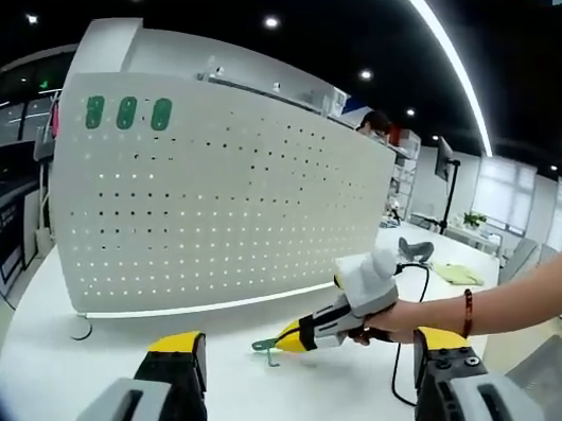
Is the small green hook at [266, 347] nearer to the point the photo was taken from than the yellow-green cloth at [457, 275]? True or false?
true

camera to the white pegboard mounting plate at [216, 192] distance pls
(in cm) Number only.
33.0

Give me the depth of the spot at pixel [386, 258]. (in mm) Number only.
229

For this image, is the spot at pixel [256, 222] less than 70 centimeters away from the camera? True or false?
true

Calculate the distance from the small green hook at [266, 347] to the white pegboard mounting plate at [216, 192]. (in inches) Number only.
9.5

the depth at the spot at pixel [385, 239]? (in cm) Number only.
109.2

